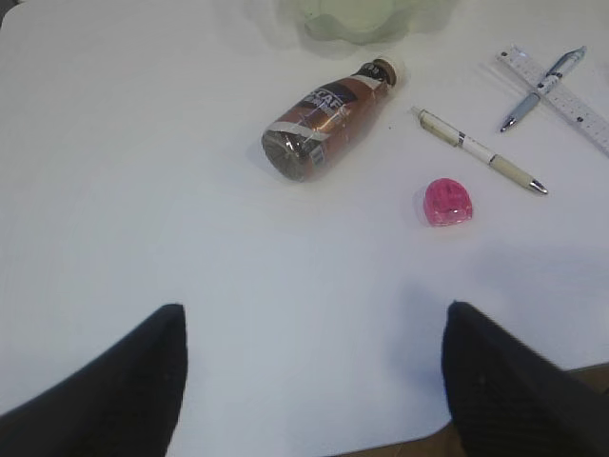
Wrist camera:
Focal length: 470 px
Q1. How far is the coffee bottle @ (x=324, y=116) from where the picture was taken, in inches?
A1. 16.3 in

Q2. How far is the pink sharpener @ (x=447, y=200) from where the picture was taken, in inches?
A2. 16.0 in

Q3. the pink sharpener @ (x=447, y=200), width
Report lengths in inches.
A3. 1.6 in

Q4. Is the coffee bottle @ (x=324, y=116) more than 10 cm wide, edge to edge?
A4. Nope

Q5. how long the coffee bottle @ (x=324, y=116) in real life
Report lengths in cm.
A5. 15.6 cm

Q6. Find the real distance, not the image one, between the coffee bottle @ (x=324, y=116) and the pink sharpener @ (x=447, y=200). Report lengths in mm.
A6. 130 mm

